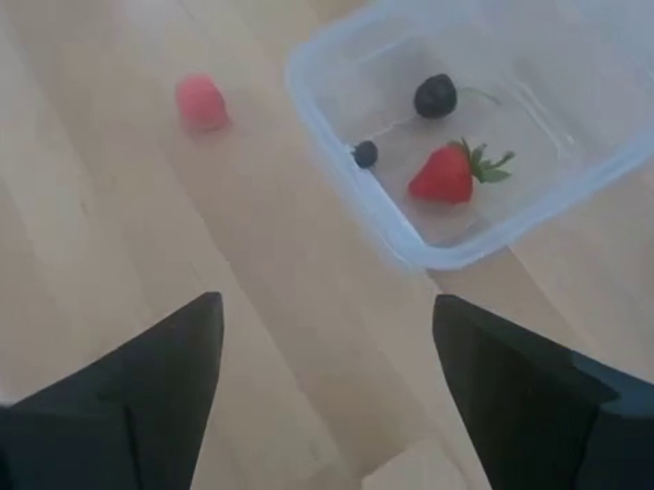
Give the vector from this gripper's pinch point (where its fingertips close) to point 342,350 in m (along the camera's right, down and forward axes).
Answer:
(0.006, 0.040, 0.135)

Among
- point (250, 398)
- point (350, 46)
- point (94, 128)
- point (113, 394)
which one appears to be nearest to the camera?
point (113, 394)

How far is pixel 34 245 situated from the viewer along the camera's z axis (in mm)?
254

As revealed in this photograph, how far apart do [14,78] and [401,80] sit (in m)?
0.267

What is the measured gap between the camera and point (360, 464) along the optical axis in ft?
0.751

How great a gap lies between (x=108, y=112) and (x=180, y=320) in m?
0.252

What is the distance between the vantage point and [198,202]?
266 millimetres

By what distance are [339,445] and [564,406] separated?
18.6cm

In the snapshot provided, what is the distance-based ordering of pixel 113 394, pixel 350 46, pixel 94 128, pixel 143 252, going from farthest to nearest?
pixel 94 128, pixel 143 252, pixel 350 46, pixel 113 394

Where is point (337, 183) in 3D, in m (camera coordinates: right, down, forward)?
(0.006, -0.038, 0.274)

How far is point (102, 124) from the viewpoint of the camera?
0.280 m

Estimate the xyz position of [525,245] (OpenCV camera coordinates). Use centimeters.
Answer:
(11.5, 0.0, 26.5)

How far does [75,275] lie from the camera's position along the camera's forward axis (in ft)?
0.820

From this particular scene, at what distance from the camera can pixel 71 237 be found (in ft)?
0.842

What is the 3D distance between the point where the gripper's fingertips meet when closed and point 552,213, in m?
0.123

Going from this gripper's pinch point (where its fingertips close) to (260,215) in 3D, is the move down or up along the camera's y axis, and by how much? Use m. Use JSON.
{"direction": "up", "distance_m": 0.036}

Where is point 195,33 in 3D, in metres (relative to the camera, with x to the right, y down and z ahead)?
(-0.093, -0.150, 0.303)

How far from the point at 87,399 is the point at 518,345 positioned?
0.069m

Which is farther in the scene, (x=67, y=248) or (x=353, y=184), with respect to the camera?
(x=67, y=248)

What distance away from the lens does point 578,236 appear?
26.8 cm

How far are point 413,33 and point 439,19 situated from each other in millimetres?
23

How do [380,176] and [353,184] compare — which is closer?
[353,184]

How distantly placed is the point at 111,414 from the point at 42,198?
0.870ft

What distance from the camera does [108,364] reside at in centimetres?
6.6

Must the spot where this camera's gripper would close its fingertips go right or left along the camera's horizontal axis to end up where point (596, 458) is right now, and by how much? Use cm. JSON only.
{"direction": "right", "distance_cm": 3.3}

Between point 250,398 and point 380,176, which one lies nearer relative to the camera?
point 250,398

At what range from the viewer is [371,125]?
0.940 ft
